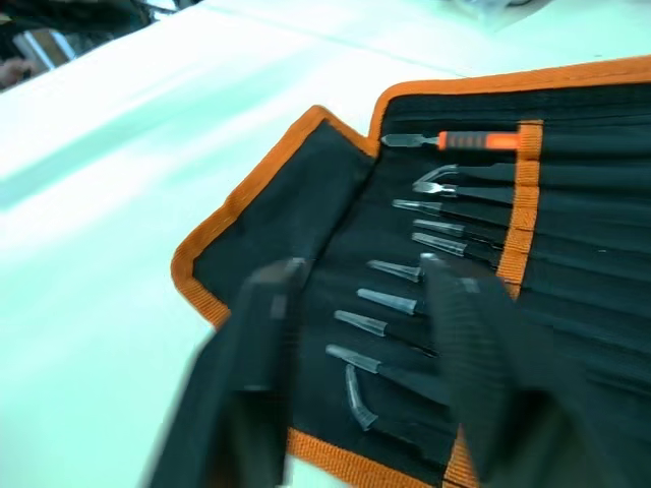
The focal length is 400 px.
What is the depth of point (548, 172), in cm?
18.0
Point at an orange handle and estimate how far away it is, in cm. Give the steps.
Pixel: (466, 141)
Edges: (438, 140), (518, 141)
Size in pixels = √((518 - 438)² + (141 - 140)²) = 80 px
Real size ≈ 3.8 cm
Distance from the camera = focal length × real size / size in pixels = 400 × 3.8 / 80 = 19.0 cm
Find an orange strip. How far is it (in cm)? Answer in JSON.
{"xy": [356, 470], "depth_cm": 12.9}
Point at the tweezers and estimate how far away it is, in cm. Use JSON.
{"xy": [417, 434], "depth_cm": 13.1}
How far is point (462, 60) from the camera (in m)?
0.28
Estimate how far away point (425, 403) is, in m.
0.14
